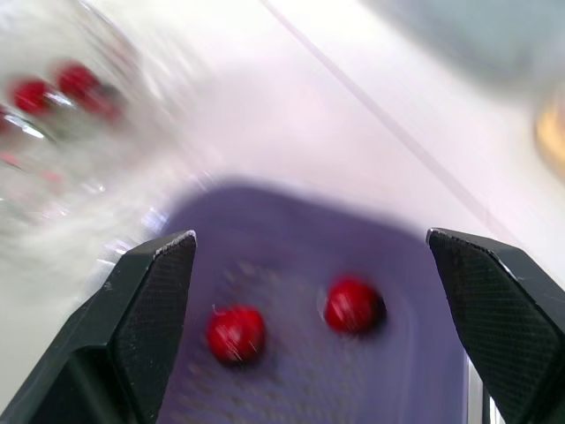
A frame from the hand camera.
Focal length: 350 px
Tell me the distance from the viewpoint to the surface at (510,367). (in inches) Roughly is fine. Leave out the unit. 3
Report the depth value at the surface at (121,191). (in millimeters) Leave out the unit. 256
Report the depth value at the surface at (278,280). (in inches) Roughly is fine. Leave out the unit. 8
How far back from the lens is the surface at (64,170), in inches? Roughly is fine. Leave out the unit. 10
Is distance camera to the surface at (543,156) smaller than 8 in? No.
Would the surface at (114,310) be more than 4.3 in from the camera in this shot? No.
